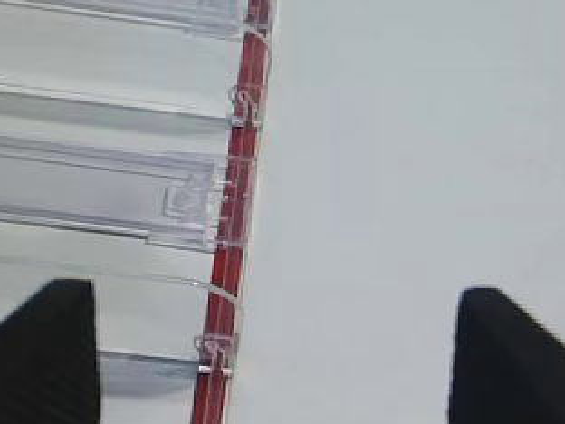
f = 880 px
What's the distance to pixel <29, 51> from the camera position? No need to be exact. -> 41 centimetres
Compute the depth of pixel <334, 357> in camera coordinates. No need to be exact. -> 35 centimetres
Is pixel <511, 156> at less than 76 centimetres from the camera? -> yep
So how far is pixel <493, 374> from pixel <388, 301>? No need to be exact. -> 26 centimetres
Not the pixel distance, the real one: how far is pixel <511, 156> from pixel <334, 357>? No need to be exact. -> 14 centimetres
